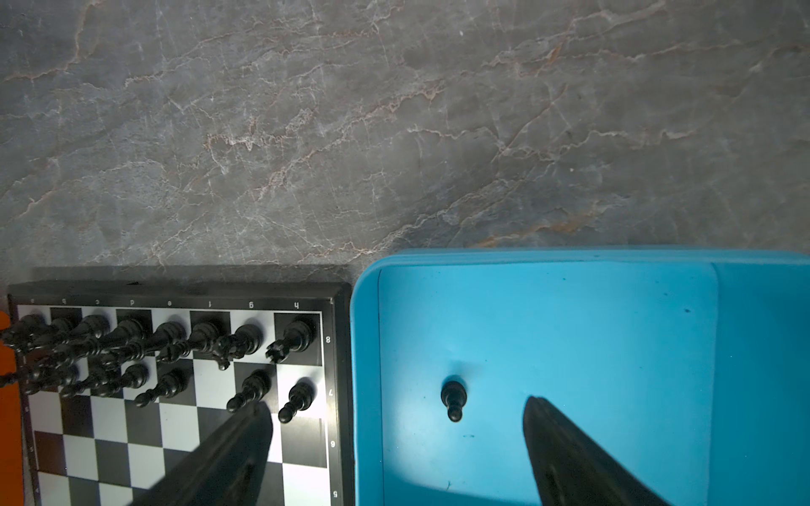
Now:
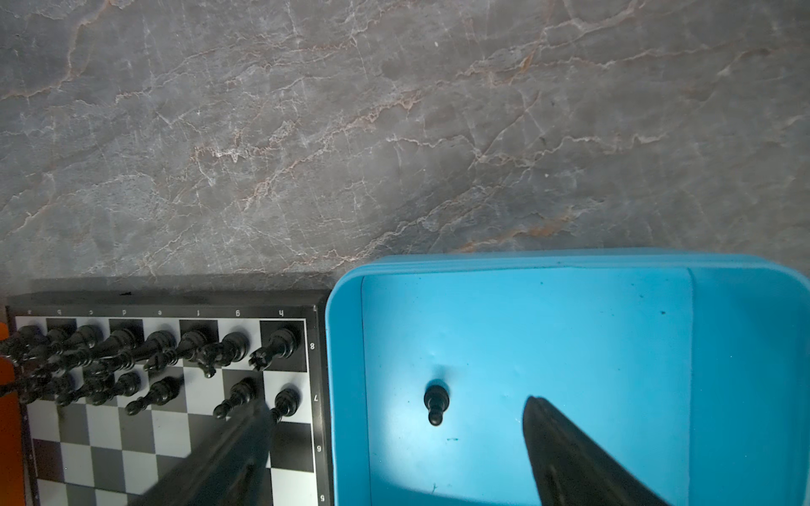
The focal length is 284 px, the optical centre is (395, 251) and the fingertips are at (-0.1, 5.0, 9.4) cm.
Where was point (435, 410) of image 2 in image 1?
[454, 406]
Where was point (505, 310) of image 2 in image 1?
[525, 306]
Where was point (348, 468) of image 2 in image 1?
[365, 463]
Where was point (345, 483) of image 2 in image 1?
[363, 478]
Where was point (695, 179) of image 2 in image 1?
[723, 177]
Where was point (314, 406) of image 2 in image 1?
[329, 400]
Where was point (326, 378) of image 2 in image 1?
[347, 371]
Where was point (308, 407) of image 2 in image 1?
[323, 402]
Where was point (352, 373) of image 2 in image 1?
[370, 367]
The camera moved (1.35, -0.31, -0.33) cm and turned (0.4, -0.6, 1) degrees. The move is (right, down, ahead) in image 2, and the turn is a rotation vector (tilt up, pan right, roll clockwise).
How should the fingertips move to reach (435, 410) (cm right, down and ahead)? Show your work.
Same point in image 1: (454, 406)
Lens distortion: small
Corrected for the turn = (454, 406) rotated by (-0.4, 0.6, -1) degrees = (460, 408)
Disparity in x = 460 - 435 = 25 px
Pixels from centre = 460 - 395 = 65 px
Depth = (focal length * move right - pixels from centre * move ahead) / disparity = (284 * 1.35 - 65 * (-0.33)) / 25 = (383.4 - (-21.45)) / 25 = 404.85 / 25 = 16.2 cm
Right of the camera: about 2.2 cm
Down from the camera: about 8.5 cm
From the fingertips = (right, down, depth) - fingertips = (2.2, 8.5, 16.2) - (-0.1, 5.0, 9.4) = (2.3, 3.5, 6.8) cm
Would closing now pinch that exact spot? no
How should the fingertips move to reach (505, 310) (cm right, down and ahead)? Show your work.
Same point in image 1: (525, 306)
Lens distortion: small
Corrected for the turn = (525, 306) rotated by (-0.4, 0.6, -1) degrees = (530, 306)
Disparity in x = 530 - 505 = 25 px
Pixels from centre = 530 - 395 = 135 px
Depth = (focal length * move right - pixels from centre * move ahead) / disparity = (284 * 1.35 - 135 * (-0.33)) / 25 = (383.4 - (-44.55)) / 25 = 427.95 / 25 = 17.1 cm
Right of the camera: about 6.6 cm
Down from the camera: about 3.4 cm
From the fingertips = (right, down, depth) - fingertips = (6.6, 3.4, 17.1) - (-0.1, 5.0, 9.4) = (6.7, -1.6, 7.7) cm
Would closing now pinch that exact spot? no
